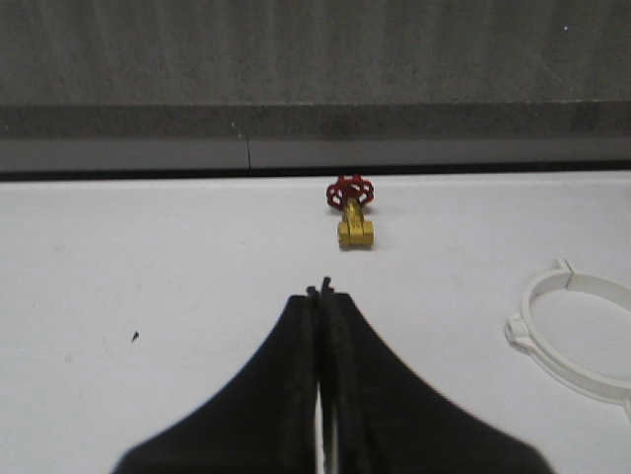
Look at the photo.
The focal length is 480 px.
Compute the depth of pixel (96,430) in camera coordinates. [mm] 343 mm
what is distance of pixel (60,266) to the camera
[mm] 472 mm
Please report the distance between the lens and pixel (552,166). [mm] 615 mm
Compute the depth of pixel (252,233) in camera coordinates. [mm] 512 mm
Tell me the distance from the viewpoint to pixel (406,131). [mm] 569 mm
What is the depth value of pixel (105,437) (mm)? 338 mm
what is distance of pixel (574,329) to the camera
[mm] 417 mm
